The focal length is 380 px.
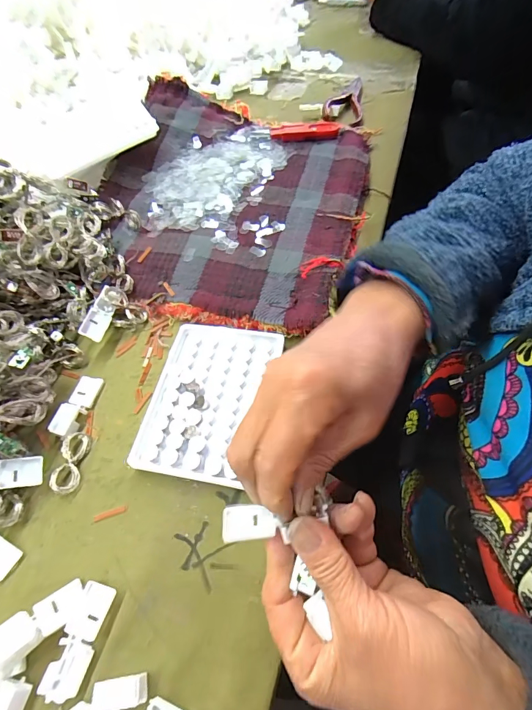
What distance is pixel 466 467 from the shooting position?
28.5cm

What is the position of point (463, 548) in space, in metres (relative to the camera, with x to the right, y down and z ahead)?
(0.163, 0.159, 0.314)

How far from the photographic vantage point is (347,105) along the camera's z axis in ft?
1.779

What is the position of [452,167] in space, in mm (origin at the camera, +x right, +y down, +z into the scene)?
(342, -344, 699)

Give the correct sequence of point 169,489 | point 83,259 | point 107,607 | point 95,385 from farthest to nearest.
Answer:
point 83,259 → point 95,385 → point 169,489 → point 107,607

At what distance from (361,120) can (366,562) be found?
530mm

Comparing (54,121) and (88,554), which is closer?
(88,554)

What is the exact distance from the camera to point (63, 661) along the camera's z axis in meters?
0.219

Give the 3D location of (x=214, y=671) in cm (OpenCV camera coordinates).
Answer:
(-2.9, 17.7, 21.4)

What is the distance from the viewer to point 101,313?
1.128 feet

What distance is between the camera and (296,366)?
0.577 feet

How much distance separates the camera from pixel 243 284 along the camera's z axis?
0.353m

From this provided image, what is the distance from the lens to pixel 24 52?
53.9cm

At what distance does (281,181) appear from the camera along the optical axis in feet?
1.429

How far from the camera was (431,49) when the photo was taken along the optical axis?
2.006 feet

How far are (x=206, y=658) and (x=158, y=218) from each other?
0.391m

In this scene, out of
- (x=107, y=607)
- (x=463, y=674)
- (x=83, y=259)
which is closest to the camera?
(x=463, y=674)

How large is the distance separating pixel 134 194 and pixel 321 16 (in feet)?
2.143

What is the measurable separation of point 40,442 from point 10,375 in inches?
2.33

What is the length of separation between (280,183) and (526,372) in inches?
12.87

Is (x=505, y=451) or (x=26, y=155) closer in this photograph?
(x=505, y=451)

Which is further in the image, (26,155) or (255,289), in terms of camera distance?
(26,155)

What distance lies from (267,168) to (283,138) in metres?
0.064
